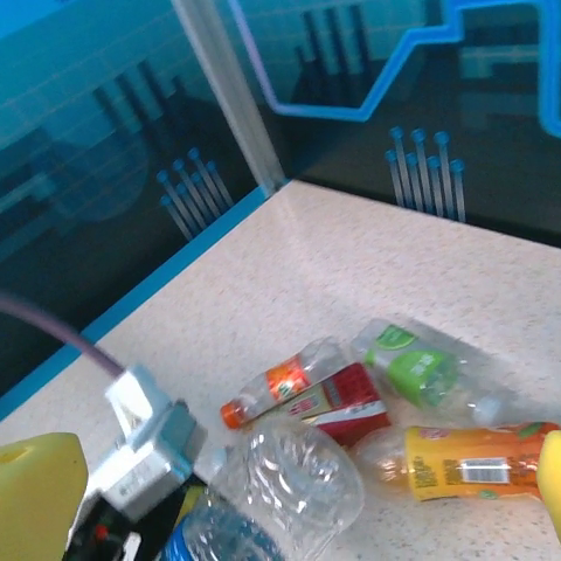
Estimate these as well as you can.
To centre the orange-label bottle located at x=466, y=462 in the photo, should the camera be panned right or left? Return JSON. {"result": "right"}
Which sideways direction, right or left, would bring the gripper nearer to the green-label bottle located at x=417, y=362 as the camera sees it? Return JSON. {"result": "right"}
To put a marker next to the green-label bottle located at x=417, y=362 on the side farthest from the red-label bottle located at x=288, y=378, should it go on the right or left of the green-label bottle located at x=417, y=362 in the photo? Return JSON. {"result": "right"}
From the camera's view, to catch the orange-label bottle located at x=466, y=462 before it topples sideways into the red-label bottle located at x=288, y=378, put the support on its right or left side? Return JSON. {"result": "left"}
